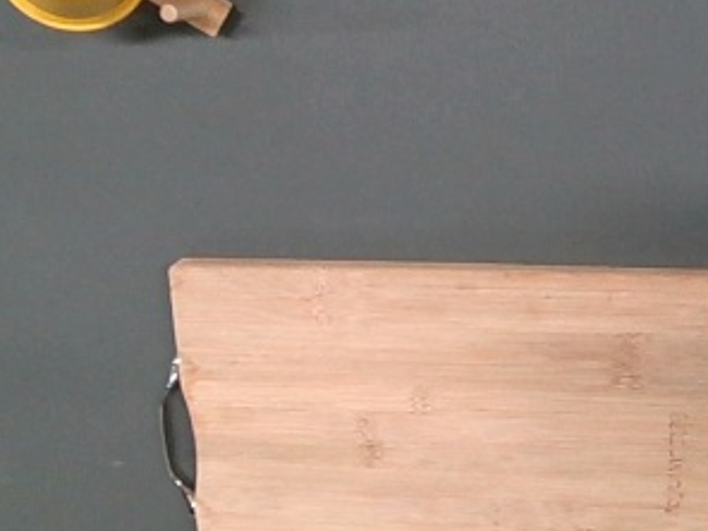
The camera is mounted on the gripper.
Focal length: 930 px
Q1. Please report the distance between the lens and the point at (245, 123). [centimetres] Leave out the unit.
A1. 54.8

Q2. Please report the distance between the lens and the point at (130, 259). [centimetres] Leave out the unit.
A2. 59.0

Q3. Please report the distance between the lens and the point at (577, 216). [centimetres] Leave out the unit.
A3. 51.9

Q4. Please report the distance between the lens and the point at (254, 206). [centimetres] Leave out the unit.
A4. 56.2

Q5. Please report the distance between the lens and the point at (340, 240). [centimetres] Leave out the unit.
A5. 55.6

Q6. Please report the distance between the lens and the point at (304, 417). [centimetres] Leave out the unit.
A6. 58.4

